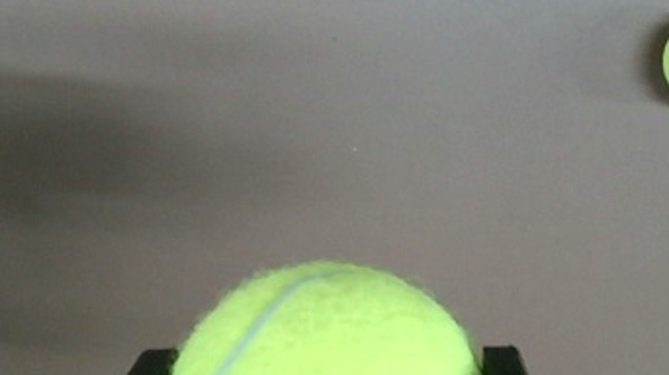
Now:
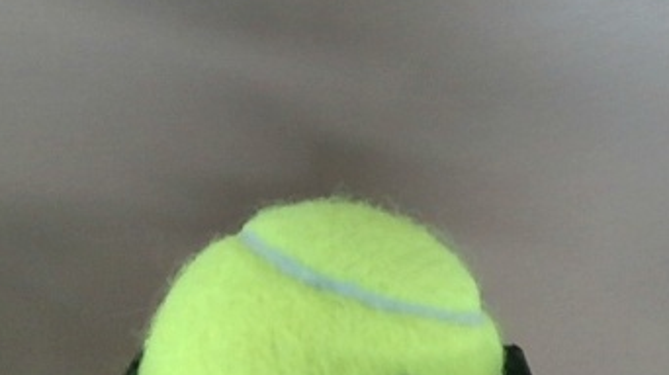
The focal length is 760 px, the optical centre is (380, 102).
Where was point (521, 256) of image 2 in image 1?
[593, 84]
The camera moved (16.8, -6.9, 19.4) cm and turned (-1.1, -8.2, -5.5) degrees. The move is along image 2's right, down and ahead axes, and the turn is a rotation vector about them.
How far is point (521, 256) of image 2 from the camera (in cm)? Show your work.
Same point in image 1: (593, 84)
Lens distortion: small
Without the rotation = (593, 84) rotated by (1.1, 8.2, 5.5) degrees = (718, 95)
Shift in x = 718 - 521 = 197 px
Pixels from centre = 718 - 380 = 338 px
Depth = (focal length · move right - pixels from centre · move ahead) / shift = (760 · 16.8 - 338 · 19.4) / 197 = (12768 - 6557.2) / 197 = 6210.8 / 197 = 31.5 cm
